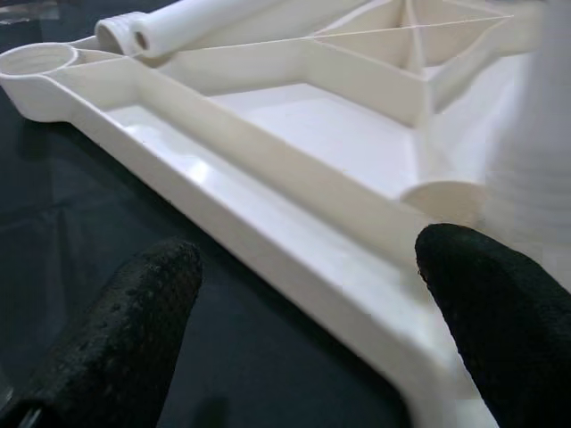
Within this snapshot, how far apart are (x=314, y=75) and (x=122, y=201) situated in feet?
0.631

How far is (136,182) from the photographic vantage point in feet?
0.723

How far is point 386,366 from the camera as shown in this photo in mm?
140

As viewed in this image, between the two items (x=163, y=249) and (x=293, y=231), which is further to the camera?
(x=293, y=231)

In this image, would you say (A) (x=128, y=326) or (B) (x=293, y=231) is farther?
(B) (x=293, y=231)

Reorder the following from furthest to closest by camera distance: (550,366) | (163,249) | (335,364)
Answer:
(335,364) → (163,249) → (550,366)

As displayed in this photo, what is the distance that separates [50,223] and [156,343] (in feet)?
0.540

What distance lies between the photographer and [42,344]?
0.150 meters

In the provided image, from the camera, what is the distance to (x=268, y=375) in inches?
5.60

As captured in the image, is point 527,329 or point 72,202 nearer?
point 527,329

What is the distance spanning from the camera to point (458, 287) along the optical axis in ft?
0.270

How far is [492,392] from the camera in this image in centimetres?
7.0

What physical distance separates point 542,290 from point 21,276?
203mm

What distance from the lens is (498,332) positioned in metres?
0.069

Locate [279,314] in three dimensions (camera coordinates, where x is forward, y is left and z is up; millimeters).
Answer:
(161, 4, -45)

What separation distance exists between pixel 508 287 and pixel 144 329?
6.8cm

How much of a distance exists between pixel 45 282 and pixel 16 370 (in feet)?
0.135

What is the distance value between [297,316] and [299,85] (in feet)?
0.723

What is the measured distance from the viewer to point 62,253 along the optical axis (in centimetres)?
18.2

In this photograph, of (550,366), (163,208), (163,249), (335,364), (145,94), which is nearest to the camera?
(550,366)

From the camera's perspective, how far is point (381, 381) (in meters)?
0.141

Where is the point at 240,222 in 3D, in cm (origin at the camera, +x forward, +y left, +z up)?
(16.2, 2.1, -0.5)

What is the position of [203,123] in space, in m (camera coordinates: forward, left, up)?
(0.246, 0.057, 0.060)
